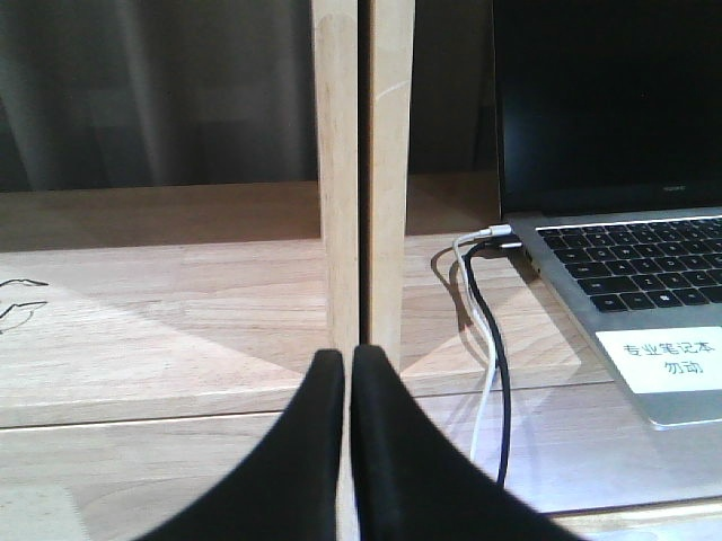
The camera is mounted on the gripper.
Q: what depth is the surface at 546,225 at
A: 45.9 cm
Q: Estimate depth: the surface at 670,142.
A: 48.4 cm
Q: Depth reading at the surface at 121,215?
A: 52.3 cm
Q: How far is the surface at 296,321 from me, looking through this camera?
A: 36.2 cm
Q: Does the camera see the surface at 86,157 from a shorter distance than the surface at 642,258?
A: no
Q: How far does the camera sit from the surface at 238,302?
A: 38.1 cm
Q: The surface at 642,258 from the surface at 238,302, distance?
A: 29.0 cm
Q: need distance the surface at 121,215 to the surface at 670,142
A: 49.5 cm
